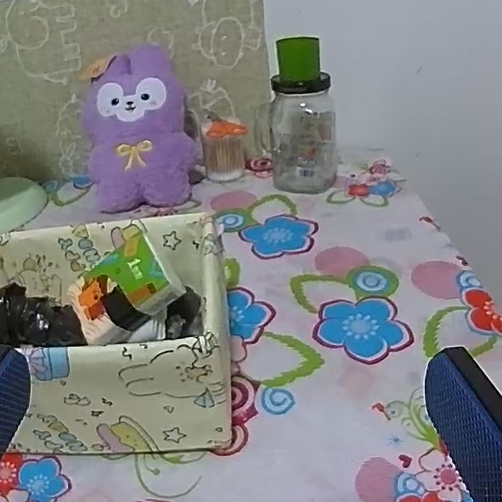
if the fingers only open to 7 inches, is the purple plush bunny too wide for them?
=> No
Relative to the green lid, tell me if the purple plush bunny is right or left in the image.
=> left
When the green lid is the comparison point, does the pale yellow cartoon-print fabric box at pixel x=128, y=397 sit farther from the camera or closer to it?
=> closer
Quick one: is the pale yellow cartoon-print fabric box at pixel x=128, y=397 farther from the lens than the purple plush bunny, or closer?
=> closer
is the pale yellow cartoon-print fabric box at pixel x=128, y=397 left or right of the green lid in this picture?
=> left
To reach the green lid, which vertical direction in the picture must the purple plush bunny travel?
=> up
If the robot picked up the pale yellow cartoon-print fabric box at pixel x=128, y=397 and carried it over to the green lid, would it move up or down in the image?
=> up
